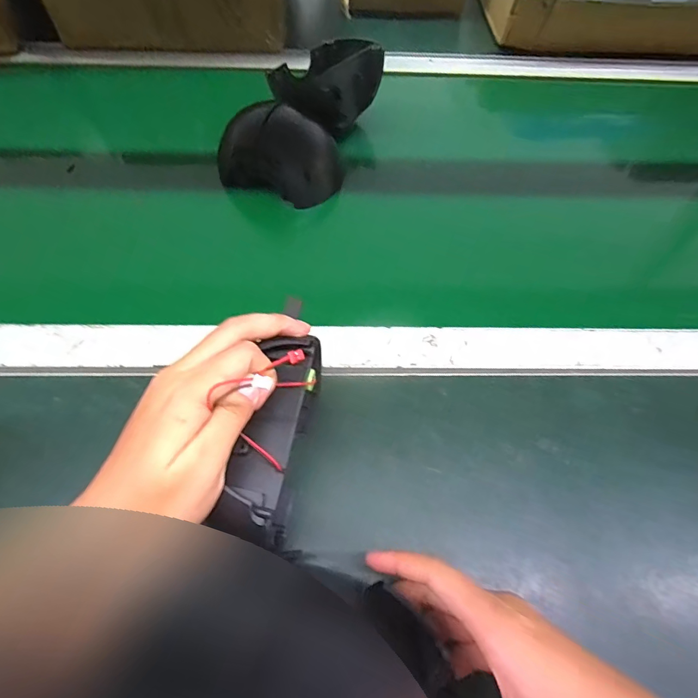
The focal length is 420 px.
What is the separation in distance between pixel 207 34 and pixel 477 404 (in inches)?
23.61

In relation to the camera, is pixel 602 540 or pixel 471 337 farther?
pixel 471 337

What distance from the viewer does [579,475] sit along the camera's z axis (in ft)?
0.994

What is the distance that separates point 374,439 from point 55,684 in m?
0.220

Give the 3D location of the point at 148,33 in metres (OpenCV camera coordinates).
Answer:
(-0.271, -0.428, 0.568)

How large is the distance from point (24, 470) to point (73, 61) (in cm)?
58.3

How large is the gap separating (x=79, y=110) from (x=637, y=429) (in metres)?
0.810

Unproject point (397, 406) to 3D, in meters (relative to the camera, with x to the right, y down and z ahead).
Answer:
(0.038, 0.045, 0.327)

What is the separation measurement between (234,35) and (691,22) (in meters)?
0.606

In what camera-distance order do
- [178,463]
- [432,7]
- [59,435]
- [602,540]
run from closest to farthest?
[178,463] → [602,540] → [59,435] → [432,7]

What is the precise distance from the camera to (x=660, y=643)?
0.827 feet

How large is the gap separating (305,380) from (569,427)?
207 mm

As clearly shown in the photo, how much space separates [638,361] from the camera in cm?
34.9

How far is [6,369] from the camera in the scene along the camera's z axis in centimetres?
33.7

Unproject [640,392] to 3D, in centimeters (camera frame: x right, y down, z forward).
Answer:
(23.5, 3.5, 33.8)

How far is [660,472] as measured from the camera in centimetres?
30.9

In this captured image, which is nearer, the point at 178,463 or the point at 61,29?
the point at 178,463

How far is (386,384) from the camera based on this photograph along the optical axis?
1.101 ft

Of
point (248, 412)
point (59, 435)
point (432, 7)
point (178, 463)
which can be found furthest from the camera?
point (432, 7)

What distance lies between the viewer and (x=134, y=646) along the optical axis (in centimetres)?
22.9

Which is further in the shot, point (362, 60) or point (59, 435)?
point (362, 60)

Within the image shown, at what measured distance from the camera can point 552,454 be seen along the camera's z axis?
12.19 inches

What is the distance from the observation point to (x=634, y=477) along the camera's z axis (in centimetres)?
30.6
